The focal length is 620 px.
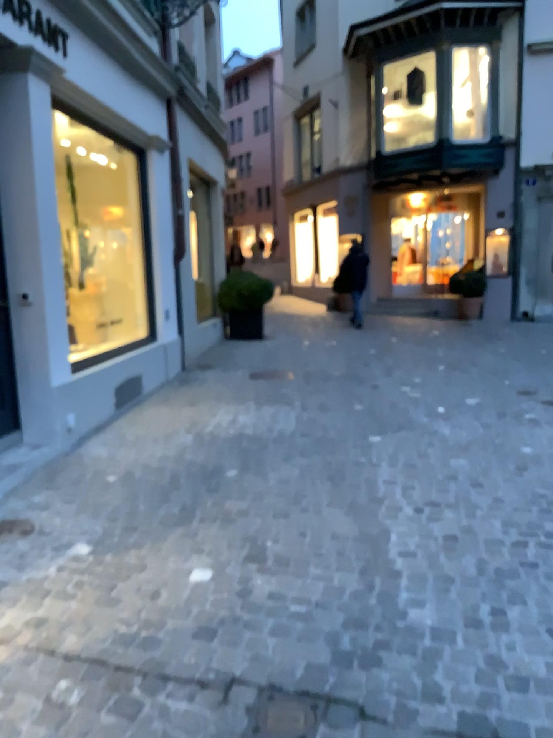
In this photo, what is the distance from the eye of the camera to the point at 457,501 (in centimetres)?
335

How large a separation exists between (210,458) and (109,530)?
115 cm

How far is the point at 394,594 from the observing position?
8.04 ft

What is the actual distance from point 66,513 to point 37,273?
5.81ft

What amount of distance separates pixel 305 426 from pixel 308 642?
2744 millimetres

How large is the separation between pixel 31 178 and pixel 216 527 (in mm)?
2648

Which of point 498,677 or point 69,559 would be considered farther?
point 69,559

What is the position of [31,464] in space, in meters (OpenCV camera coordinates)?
(-1.55, 0.66, 3.97)

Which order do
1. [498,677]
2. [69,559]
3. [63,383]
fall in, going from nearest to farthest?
[498,677] → [69,559] → [63,383]

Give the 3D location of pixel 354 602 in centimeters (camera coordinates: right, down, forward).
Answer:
(30, 93, 239)

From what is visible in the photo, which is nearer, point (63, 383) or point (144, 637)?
point (144, 637)

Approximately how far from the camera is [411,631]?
7.25 feet

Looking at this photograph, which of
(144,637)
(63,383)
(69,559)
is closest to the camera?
(144,637)

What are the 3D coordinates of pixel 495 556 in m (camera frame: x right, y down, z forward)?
(0.97, 0.86, 2.75)

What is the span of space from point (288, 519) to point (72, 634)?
4.08ft

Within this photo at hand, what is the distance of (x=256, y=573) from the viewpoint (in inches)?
103

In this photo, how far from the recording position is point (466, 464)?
12.9ft

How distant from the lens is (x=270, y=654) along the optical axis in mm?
2086

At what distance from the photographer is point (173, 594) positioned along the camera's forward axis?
2457mm

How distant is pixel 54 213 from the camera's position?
4.31 m

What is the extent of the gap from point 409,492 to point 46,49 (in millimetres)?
3627

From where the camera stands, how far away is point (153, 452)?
4.22 metres
